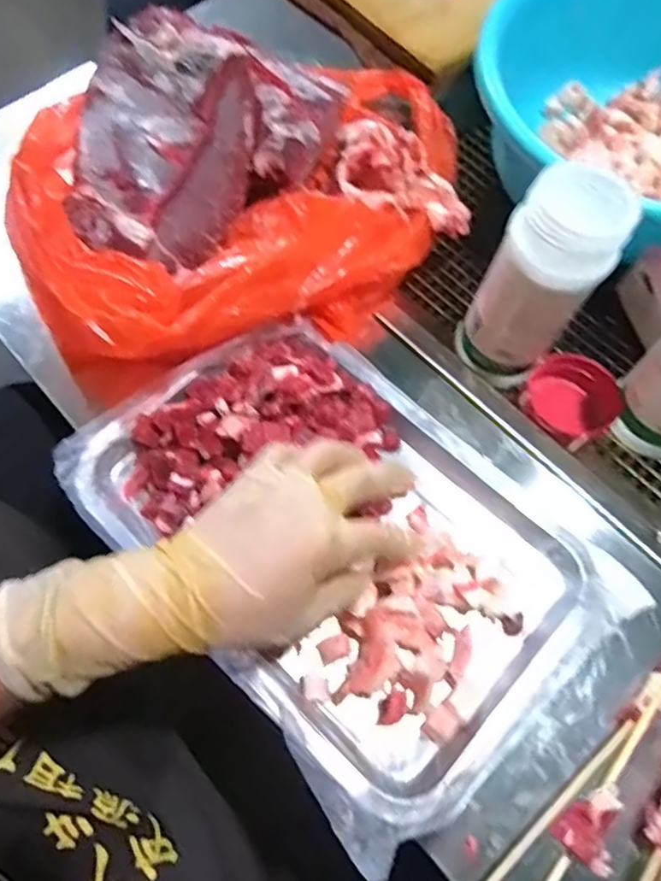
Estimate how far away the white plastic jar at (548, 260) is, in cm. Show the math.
Endpoints: (611, 173), (472, 370)
True size ≈ 15.6 cm
Apparent size = sqrt((611 - 472)^2 + (370 - 173)^2) = 241 px
Focal length ≈ 630 px
Distance from the camera = focal length * true size / apparent size = 630 * 15.6 / 241 = 40.8 cm
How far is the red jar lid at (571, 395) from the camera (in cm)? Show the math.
Endpoints: (536, 366), (607, 428)
True size ≈ 7.0 cm
Apparent size = sqrt((607 - 536)^2 + (428 - 366)^2) = 94 px
Distance from the camera = focal length * true size / apparent size = 630 * 7.0 / 94 = 46.9 cm
